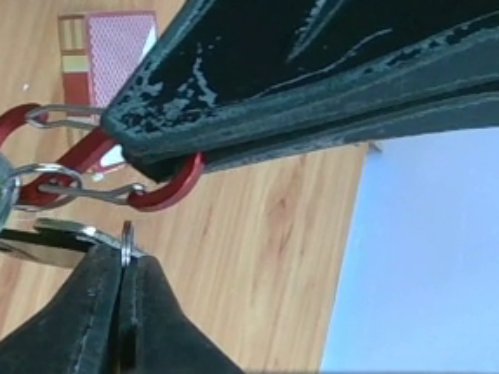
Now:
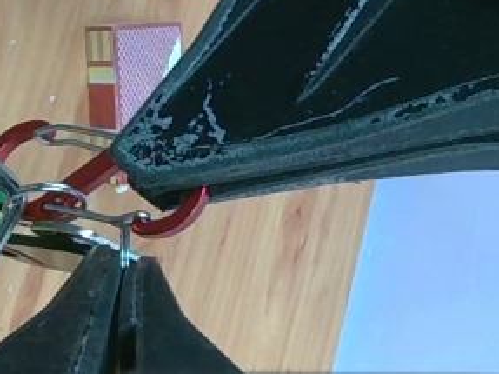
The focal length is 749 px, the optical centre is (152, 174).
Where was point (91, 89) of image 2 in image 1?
[65, 77]
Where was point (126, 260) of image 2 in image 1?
on the gripper
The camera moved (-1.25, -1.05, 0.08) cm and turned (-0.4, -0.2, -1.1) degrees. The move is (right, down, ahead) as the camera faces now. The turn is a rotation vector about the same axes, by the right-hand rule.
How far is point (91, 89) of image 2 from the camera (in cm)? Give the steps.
In image 1: (65, 77)
Lens distortion: small
Without the rotation = (65, 77) rotated by (0.4, 0.2, 1.1) degrees = (69, 70)
Shift in x = 69 − 91 = -22 px
Pixels from centre = 69 − 152 = -83 px
Depth = (focal length × move right − pixels from centre × move ahead) / shift = (749 × (-1.25) − (-83) × 0.08) / (-22) = (-936.25 − (-6.64)) / (-22) = -929.61 / (-22) = 42.3 cm
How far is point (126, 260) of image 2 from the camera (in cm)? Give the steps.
In image 1: it moves with the camera, so can't triangulate
Estimated depth ≈ 13.6 cm
